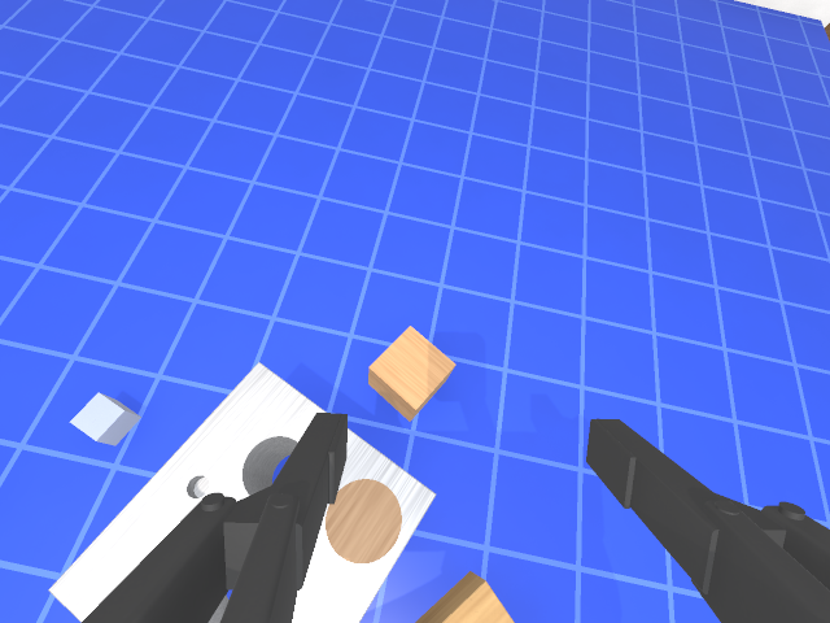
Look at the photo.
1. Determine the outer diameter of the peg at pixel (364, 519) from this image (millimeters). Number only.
29
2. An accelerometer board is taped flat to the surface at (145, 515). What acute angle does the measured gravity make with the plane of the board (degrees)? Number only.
90
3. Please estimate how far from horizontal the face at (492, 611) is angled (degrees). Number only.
0
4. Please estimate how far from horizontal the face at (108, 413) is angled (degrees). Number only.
0
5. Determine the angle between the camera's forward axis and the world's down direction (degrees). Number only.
26
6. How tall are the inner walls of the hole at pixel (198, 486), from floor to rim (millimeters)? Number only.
9
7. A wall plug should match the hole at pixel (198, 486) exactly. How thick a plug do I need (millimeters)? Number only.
10
